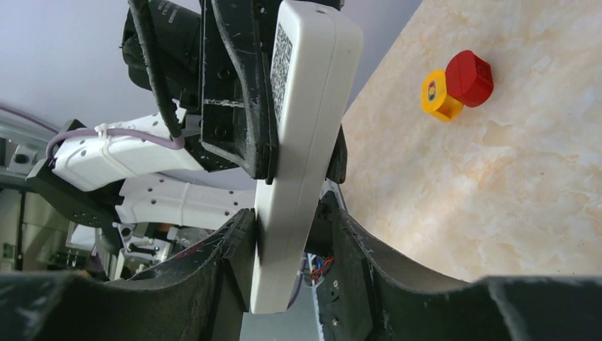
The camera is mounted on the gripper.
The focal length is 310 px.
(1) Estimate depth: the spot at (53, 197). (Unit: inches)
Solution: 14.4in
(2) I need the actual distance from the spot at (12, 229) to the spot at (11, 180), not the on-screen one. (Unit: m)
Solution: 3.330m
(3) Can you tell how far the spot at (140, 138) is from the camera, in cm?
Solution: 31.8cm
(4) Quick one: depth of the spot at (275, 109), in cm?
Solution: 10.5cm
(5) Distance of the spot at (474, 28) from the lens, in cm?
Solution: 40.5cm
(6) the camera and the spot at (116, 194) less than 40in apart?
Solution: Yes
